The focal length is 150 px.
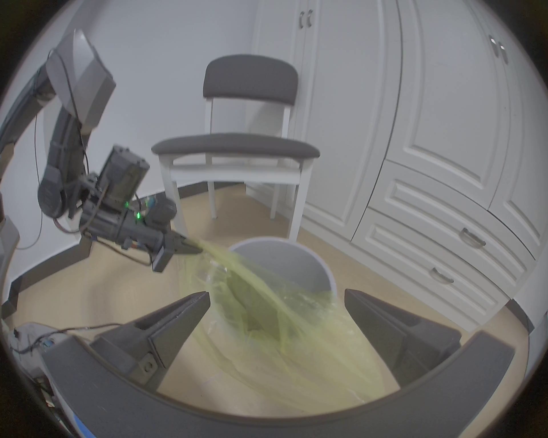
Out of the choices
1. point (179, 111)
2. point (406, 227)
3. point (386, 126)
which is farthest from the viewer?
point (179, 111)

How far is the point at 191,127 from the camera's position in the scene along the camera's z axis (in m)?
0.78

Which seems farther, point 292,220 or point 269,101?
point 269,101

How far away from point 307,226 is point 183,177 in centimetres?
61.6

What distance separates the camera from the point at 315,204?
2.217ft

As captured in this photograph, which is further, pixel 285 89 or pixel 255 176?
pixel 285 89

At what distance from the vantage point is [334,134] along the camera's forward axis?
0.49 m

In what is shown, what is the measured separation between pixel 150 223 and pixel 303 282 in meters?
0.34

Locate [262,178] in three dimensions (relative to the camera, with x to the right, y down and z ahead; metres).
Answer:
(-0.027, -0.096, 0.334)

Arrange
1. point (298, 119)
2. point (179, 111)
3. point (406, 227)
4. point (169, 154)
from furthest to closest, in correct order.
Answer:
point (179, 111), point (298, 119), point (406, 227), point (169, 154)

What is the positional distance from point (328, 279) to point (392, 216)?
0.39m

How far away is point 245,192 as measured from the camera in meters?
1.11

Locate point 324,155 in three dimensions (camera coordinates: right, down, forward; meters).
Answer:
(0.205, -0.262, 0.561)

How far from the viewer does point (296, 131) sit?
0.61 metres

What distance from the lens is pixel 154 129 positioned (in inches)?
24.93

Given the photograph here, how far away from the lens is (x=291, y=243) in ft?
1.09

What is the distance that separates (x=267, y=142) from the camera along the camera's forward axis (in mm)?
282

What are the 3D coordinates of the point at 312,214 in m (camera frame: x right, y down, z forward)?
(0.187, -0.028, 0.707)

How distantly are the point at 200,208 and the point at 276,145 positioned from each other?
0.76 metres

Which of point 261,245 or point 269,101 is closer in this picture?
point 261,245

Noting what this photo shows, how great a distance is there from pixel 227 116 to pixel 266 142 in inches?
32.37

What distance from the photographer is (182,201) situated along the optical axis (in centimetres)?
93.6

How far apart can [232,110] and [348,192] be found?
0.89m
